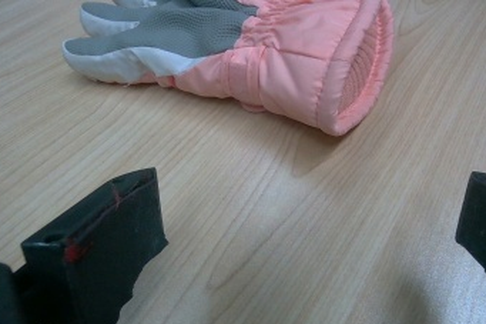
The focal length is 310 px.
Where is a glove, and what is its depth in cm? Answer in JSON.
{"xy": [290, 54], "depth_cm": 13.5}
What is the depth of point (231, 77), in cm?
15.2
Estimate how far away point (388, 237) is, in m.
0.118
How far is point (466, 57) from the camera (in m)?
0.178
